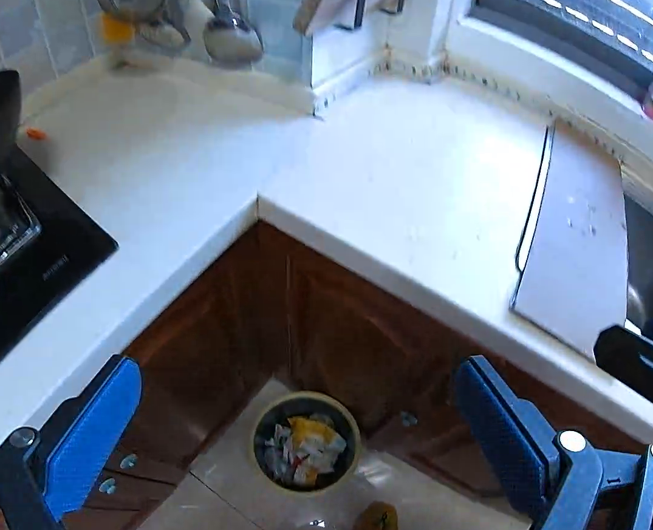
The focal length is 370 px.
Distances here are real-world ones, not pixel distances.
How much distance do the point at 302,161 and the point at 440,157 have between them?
19.7 centimetres

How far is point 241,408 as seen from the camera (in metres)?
0.936

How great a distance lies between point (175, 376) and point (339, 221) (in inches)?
13.34

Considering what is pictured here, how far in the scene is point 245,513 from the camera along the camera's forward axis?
2.678ft

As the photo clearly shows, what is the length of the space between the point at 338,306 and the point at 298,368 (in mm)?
362

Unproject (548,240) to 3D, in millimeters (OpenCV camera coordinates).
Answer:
(280, -28, 409)

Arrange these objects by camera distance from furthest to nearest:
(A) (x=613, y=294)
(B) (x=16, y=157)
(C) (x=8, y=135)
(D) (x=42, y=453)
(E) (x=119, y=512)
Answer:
(E) (x=119, y=512)
(B) (x=16, y=157)
(A) (x=613, y=294)
(C) (x=8, y=135)
(D) (x=42, y=453)

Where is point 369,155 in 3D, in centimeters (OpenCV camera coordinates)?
(5.9, -14.6, 48.5)

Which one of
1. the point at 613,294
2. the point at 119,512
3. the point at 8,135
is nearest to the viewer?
the point at 8,135

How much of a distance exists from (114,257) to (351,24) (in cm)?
42.8

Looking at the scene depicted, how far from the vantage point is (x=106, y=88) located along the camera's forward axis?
1.930ft

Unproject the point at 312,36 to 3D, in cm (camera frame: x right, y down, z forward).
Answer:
(-1.3, -31.4, 44.5)

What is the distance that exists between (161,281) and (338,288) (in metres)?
0.221

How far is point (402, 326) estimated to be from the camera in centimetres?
44.7

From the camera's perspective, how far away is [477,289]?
1.218 feet

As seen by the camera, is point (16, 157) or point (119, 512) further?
point (119, 512)

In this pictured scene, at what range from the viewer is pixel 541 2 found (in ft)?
1.939

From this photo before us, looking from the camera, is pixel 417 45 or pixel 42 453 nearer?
pixel 42 453

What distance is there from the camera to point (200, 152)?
18.51 inches

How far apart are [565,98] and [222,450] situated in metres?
1.187

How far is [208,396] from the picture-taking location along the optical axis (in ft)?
2.226

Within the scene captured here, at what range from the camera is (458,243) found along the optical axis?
0.406 metres

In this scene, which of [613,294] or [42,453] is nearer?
[42,453]
